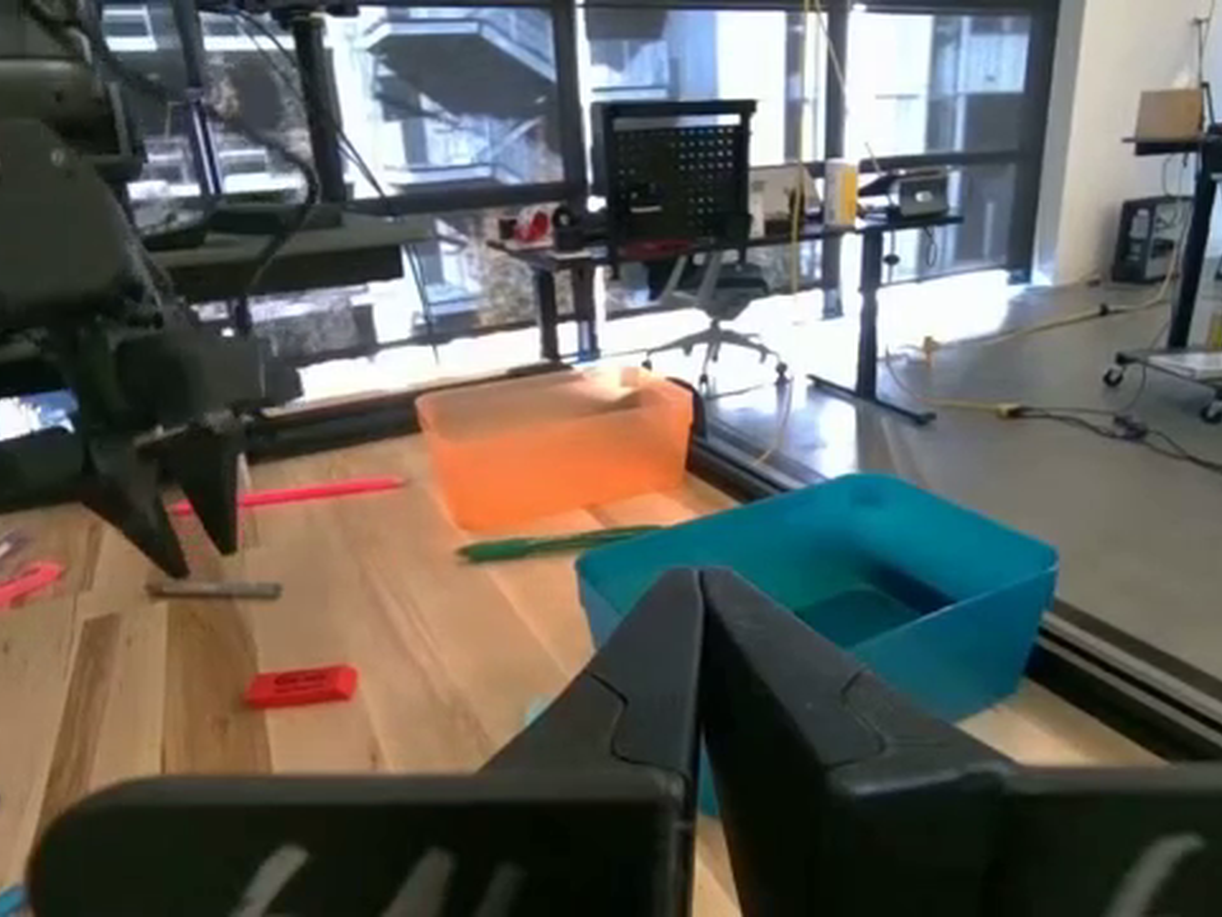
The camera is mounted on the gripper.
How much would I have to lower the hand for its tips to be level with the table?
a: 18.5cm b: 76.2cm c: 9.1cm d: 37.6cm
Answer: a
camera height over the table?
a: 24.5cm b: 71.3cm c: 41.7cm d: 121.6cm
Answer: a
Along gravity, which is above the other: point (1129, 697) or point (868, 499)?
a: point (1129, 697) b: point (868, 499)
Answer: b
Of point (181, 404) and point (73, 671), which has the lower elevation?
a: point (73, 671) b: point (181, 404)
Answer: a
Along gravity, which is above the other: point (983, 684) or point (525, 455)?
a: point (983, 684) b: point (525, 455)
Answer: b
